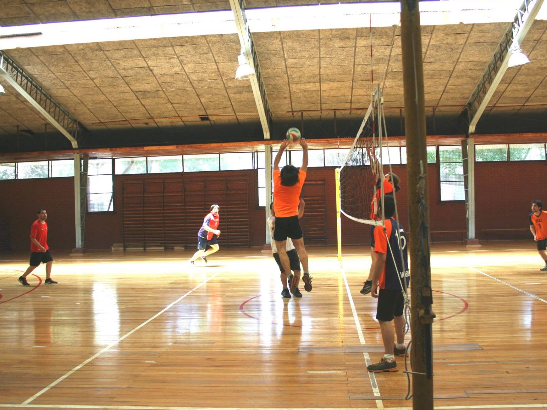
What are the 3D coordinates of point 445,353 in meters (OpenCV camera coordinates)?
(1.54, 1.34, 4.13)

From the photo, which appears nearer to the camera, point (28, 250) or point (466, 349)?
point (466, 349)

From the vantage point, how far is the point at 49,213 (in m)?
18.4

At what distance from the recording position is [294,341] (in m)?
4.75

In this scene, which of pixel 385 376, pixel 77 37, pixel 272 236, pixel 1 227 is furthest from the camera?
pixel 1 227

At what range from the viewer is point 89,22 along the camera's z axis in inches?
480

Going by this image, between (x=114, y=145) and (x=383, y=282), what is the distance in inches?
592

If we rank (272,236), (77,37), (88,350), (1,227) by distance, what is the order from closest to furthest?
(88,350) < (272,236) < (77,37) < (1,227)

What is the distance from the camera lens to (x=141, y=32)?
12030mm

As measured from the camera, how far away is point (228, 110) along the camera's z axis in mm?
15466

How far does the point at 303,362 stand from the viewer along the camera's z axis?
4.06m

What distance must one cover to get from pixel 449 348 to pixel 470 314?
1.61 meters

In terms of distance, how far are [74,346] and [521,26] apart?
38.1 feet

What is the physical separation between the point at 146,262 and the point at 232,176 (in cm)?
534

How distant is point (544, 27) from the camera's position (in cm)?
1141

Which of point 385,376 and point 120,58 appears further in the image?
point 120,58

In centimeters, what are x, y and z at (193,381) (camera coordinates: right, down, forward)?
(-64, 140, 373)

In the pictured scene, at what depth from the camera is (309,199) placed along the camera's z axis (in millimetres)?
17231

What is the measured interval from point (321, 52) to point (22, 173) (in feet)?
43.4

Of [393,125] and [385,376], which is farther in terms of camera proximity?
[393,125]

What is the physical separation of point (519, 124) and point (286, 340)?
1411cm

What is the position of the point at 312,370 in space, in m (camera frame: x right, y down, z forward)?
(0.32, 1.37, 3.83)

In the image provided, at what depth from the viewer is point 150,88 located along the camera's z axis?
562 inches
